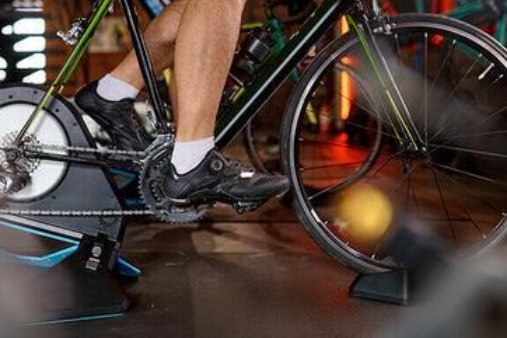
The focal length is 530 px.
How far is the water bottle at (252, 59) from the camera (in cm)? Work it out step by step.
Edges: (273, 27), (224, 97)
Real span ≈ 27.8 cm
Span in the image = √((273 - 224)² + (97 - 27)²) = 85 px
Distance from the camera = focal length × real span / span in the image = 530 × 27.8 / 85 = 173.3 cm
